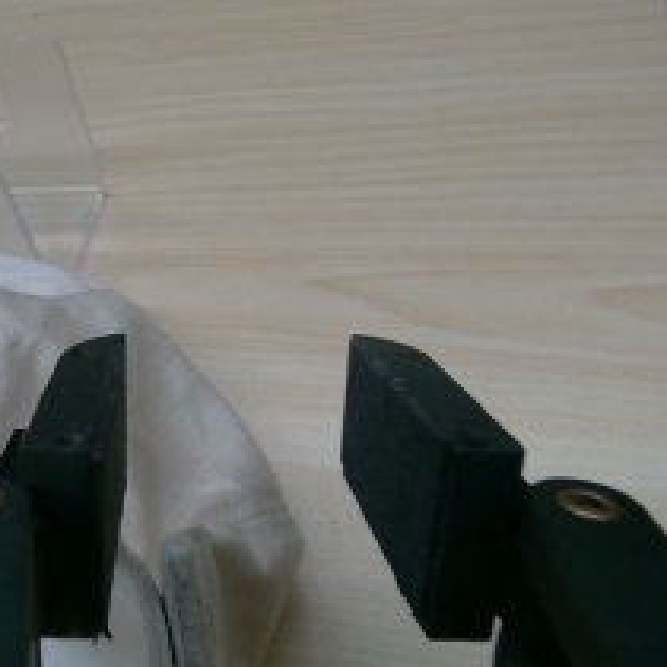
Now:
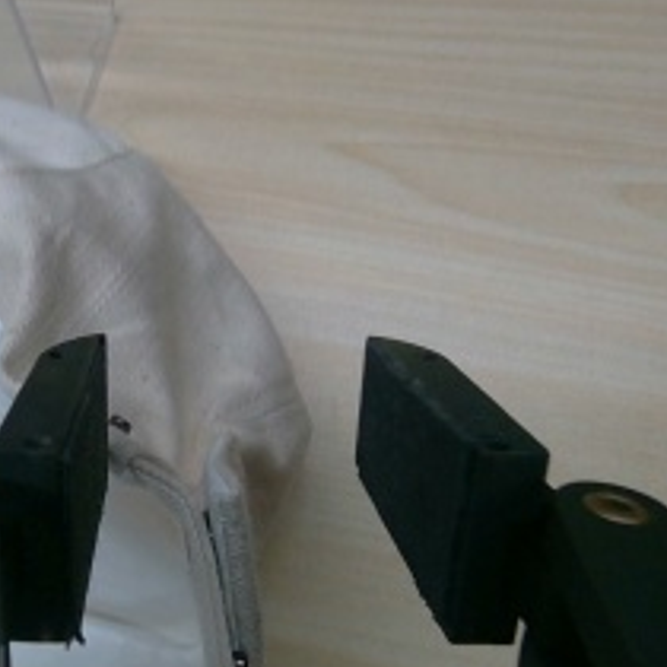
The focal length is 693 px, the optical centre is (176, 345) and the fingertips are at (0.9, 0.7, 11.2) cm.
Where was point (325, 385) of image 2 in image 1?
[318, 508]
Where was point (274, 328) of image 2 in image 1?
[258, 445]
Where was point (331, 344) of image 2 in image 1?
[323, 467]
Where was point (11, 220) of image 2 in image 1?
out of view
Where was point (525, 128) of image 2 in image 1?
[495, 250]
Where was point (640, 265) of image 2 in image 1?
[631, 362]
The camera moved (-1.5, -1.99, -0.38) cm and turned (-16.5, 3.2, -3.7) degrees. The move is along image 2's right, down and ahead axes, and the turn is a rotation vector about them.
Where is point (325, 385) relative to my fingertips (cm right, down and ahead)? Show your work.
In image 1: (318, 508)
Lens distortion: small
Corrected for the turn = (318, 508) rotated by (16.5, -3.2, 3.7) degrees = (271, 312)
Parallax in y = 312 − 385 = -73 px
Pixels from centre = 312 − 345 = -33 px
Depth = (focal length × move down − pixels from centre × move ahead) / parallax = (693 × (-1.99) − (-33) × (-0.38)) / (-73) = (-1379.07 − 12.54) / (-73) = -1391.61 / (-73) = 19.1 cm
Right of the camera = (x − centre x) × depth / focal length = (325 − 176) × 19.1 / 693 = 4.1 cm
Down from the camera = (y − centre y) × depth / focal length = (385 − 345) × 19.1 / 693 = 1.1 cm
Offset = (right, down, depth) − fingertips = (4.1, 1.1, 19.1) − (0.9, 0.7, 11.2) = (3.2, 0.4, 7.9) cm
Between the fingers? no
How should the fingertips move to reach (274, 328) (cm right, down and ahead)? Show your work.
In image 1: (258, 445)
Lens distortion: small
Corrected for the turn = (258, 445) rotated by (16.5, -3.2, 3.7) degrees = (219, 248)
Parallax in y = 248 − 328 = -80 px
Pixels from centre = 248 − 345 = -97 px
Depth = (focal length × move down − pixels from centre × move ahead) / parallax = (693 × (-1.99) − (-97) × (-0.38)) / (-80) = (-1379.07 − 36.86) / (-80) = -1415.93 / (-80) = 17.7 cm
Right of the camera = (x − centre x) × depth / focal length = (274 − 176) × 17.7 / 693 = 2.5 cm
Down from the camera = (y − centre y) × depth / focal length = (328 − 345) × 17.7 / 693 = -0.4 cm
Offset = (right, down, depth) − fingertips = (2.5, -0.4, 17.7) − (0.9, 0.7, 11.2) = (1.6, -1.1, 6.5) cm
Between the fingers? no
